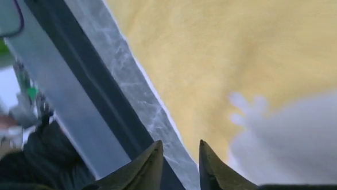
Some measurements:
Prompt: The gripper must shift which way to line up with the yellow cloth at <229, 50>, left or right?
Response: right

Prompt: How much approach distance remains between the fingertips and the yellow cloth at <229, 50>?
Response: ~5.5 centimetres

